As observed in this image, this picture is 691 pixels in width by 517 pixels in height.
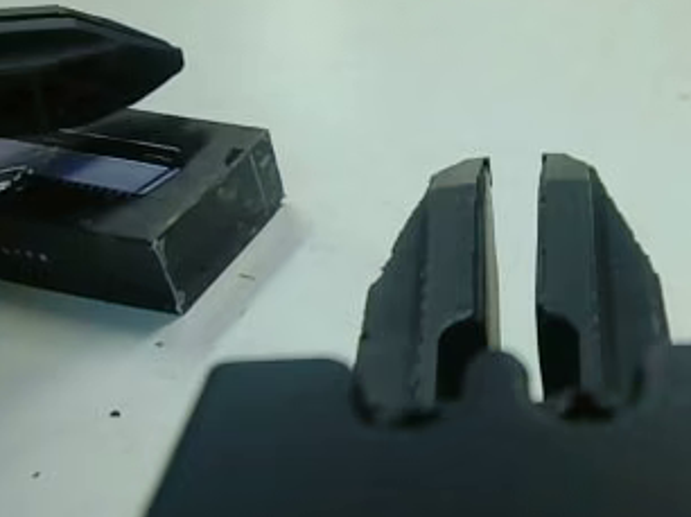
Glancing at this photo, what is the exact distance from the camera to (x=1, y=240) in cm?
19.0

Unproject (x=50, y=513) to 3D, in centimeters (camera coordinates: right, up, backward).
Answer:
(-5.1, -4.5, -14.1)

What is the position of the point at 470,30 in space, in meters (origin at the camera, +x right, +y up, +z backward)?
(0.052, 0.099, -0.280)

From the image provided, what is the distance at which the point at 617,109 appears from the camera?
0.22 metres

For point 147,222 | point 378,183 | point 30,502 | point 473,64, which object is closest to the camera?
point 30,502

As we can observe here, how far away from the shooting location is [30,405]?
0.16 meters

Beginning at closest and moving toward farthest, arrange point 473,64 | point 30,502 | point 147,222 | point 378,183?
point 30,502 < point 147,222 < point 378,183 < point 473,64

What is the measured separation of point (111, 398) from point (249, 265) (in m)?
0.04

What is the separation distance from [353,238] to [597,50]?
0.14 metres

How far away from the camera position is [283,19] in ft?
1.02

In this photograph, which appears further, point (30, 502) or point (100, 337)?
point (100, 337)

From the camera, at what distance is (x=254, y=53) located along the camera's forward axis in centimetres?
28.3

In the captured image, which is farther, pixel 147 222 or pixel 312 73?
pixel 312 73

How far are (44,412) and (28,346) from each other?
0.02 meters

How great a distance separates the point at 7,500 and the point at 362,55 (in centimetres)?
19.1

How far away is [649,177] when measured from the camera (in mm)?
186

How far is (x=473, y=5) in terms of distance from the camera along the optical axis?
0.988 feet

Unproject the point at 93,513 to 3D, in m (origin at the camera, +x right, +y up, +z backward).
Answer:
(-0.043, -0.045, -0.139)

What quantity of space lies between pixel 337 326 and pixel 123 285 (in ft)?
0.17

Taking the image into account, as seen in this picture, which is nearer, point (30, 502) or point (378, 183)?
point (30, 502)

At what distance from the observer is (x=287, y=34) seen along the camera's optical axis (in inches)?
11.61

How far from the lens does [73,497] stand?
14.2cm

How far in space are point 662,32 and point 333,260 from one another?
0.602 ft
